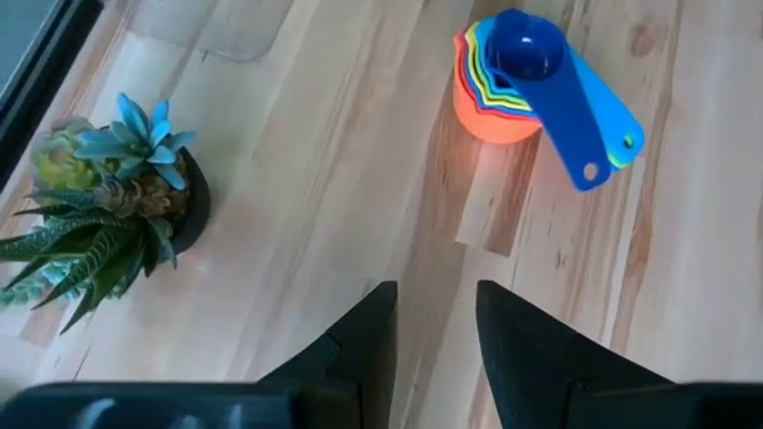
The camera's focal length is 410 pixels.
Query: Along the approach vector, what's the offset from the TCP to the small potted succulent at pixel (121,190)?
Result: Around 118 mm.
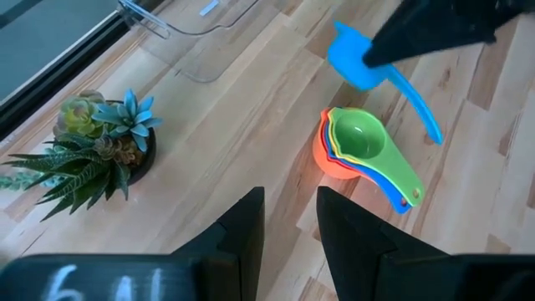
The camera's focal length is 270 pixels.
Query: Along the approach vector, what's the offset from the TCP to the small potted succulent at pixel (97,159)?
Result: Around 129 mm.
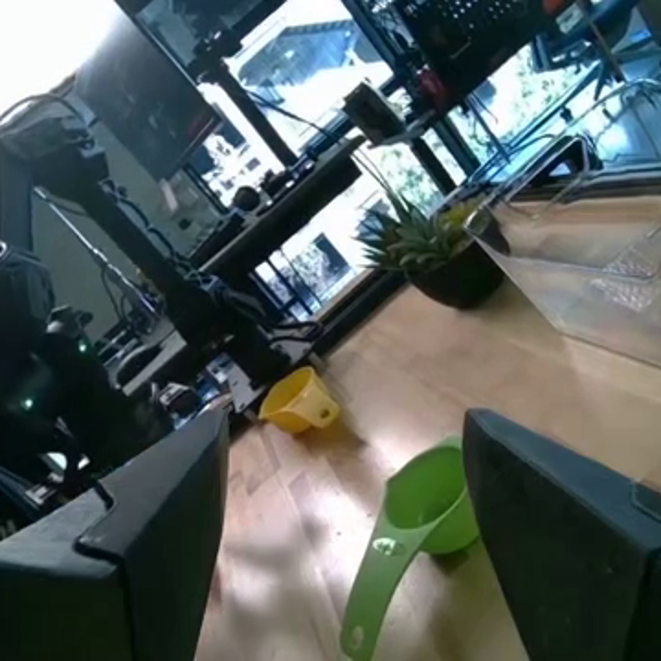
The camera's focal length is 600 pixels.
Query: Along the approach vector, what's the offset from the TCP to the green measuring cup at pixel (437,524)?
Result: Around 172 mm.
